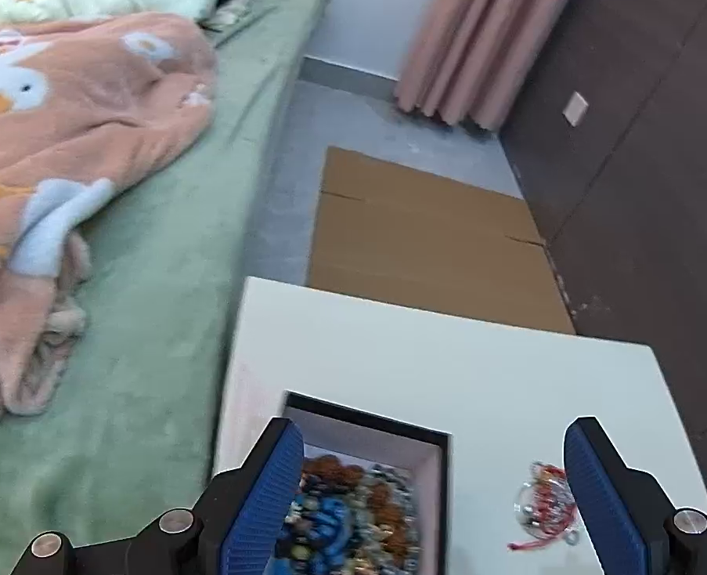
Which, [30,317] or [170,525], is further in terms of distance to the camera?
[30,317]

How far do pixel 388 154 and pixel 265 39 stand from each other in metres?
0.76

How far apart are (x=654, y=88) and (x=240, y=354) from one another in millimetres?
1163

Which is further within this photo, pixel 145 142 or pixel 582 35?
pixel 582 35

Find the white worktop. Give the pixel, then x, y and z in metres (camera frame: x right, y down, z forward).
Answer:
[441, 349], at (0.076, 0.054, 0.411)

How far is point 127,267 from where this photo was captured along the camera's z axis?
381 millimetres

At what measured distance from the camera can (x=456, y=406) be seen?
0.37 m

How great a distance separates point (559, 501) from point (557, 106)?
1.43 meters

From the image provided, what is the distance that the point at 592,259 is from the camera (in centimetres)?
113.8

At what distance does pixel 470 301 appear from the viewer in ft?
3.73

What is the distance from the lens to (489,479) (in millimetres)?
333

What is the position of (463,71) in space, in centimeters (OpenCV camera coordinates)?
(36.4, -76.0, 154.0)

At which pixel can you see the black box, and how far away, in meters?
(366, 510), 0.273 meters

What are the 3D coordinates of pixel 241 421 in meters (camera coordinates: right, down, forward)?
(-0.079, 0.091, 0.317)

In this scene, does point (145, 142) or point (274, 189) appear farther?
point (274, 189)

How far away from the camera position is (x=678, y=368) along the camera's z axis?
79.0 cm

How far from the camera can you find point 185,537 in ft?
0.25

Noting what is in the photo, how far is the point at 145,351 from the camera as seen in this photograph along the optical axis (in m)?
0.34

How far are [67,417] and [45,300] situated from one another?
84 mm
